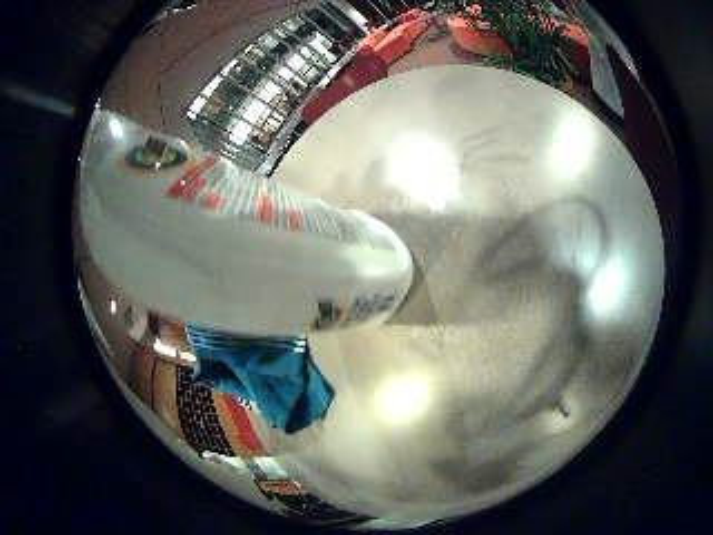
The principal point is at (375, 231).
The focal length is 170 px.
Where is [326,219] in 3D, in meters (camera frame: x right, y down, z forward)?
(-0.022, -0.002, 0.071)

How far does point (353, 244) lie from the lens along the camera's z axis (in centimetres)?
7.1

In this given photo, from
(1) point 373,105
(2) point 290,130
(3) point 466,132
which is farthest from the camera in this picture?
(2) point 290,130

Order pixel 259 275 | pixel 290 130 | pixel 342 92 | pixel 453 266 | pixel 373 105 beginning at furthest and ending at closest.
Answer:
pixel 290 130 > pixel 342 92 > pixel 373 105 > pixel 453 266 > pixel 259 275

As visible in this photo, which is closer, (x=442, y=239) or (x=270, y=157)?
(x=442, y=239)

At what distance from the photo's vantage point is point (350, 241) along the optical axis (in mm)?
70

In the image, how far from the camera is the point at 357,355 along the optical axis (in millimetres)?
109

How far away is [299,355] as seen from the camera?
0.444 feet

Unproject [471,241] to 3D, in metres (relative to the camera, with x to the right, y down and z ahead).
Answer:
(0.056, 0.011, 0.091)

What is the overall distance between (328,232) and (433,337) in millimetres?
85

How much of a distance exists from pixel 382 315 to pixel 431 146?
13.5 cm

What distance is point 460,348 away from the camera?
7.3 centimetres

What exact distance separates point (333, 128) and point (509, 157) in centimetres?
32.1

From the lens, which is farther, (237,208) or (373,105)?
(373,105)

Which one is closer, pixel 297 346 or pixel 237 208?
pixel 237 208

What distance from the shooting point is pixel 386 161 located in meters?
0.164

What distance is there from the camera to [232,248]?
1.30 inches

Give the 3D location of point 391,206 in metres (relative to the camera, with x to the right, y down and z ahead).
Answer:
(0.012, -0.015, 0.141)

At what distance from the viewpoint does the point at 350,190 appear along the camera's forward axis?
186mm

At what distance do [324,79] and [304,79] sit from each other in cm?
50.4

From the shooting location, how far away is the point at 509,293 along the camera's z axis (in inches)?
2.70

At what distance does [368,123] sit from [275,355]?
1.029ft

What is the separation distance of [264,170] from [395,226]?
164.69 inches
